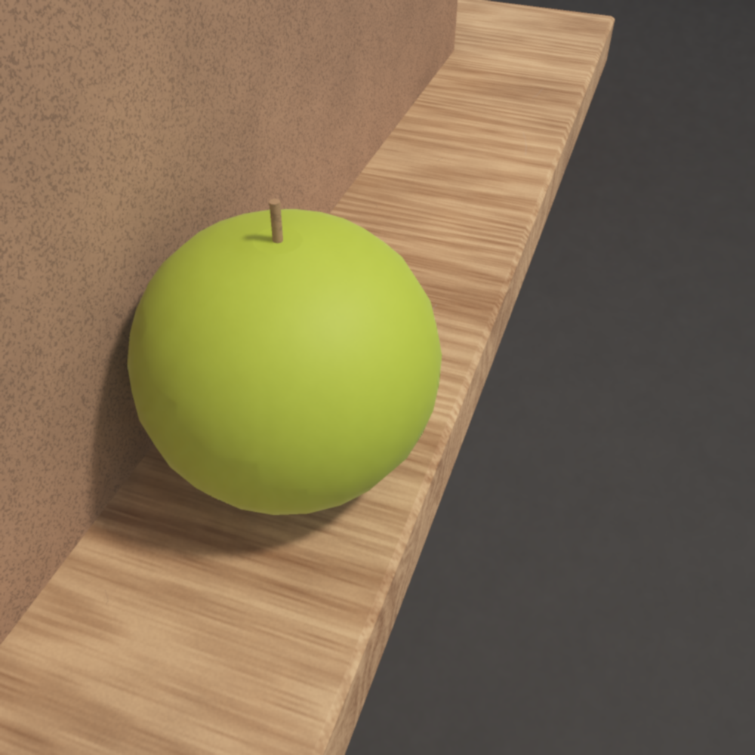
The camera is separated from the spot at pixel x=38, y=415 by 18.7 cm.
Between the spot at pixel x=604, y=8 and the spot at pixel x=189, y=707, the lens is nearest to the spot at pixel x=189, y=707.
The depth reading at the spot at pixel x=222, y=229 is 19.7 cm.
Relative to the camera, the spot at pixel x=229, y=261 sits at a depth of 18.6 cm.
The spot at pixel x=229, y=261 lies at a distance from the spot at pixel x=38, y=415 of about 5.6 cm.
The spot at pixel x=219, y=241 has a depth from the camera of 19.3 cm.
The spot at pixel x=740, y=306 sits 146.0 cm from the camera.
